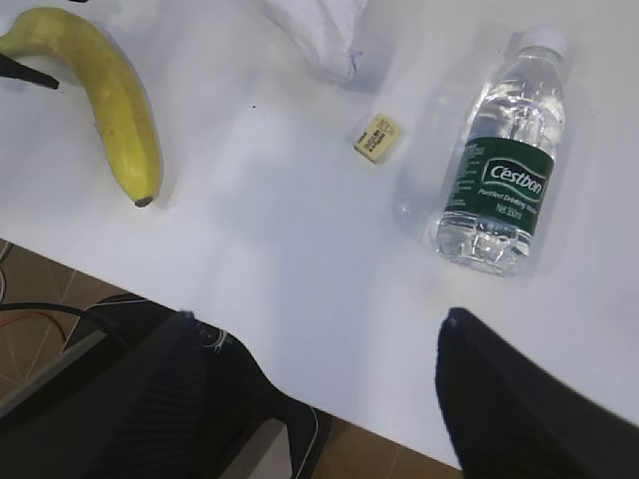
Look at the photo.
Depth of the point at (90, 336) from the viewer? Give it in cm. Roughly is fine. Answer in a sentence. In this image, the depth of the point at (90, 336) is roughly 98 centimetres.
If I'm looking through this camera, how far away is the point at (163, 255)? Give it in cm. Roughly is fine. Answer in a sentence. The depth of the point at (163, 255) is 38 centimetres.
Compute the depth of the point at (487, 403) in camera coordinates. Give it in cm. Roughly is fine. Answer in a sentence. The estimated depth of the point at (487, 403) from the camera is 9 centimetres.
